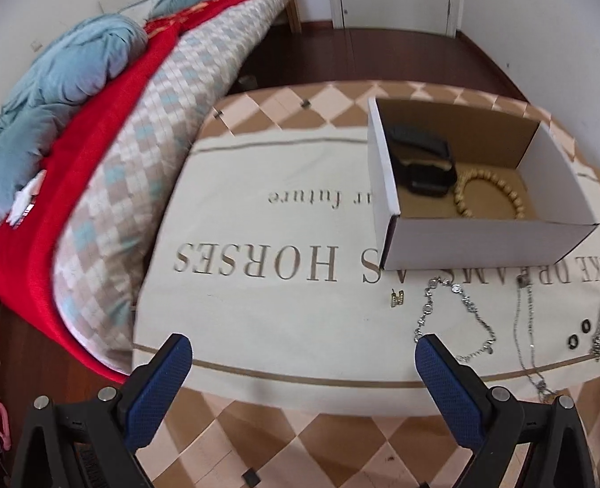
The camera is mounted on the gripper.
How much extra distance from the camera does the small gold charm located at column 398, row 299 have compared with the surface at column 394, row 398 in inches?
1.3

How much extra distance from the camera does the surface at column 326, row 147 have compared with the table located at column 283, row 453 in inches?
4.9

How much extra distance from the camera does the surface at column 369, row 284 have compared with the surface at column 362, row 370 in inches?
1.1

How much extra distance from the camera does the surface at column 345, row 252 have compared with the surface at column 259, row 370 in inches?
1.3

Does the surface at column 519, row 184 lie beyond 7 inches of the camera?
yep

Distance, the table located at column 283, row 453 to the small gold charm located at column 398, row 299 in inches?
5.4

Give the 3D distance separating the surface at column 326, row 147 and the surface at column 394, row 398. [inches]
9.3

